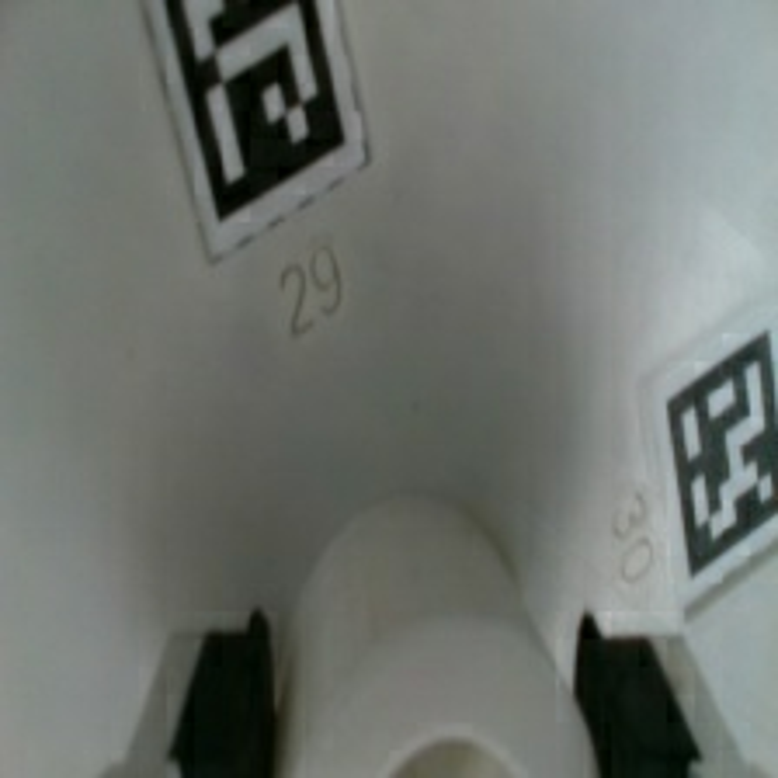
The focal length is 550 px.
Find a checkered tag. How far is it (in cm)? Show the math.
Position in the image: (262, 102)
Opposite edges: (177, 129), (353, 85)
Size in the image = √((353 − 177)² + (129 − 85)²) = 181 px
True size ≈ 2.8 cm
Depth = focal length × true size ÷ size in the image = 550 × 2.8 ÷ 181 = 8.5 cm
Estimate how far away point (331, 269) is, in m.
0.09
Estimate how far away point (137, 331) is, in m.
0.09
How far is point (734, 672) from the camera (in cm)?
11.3
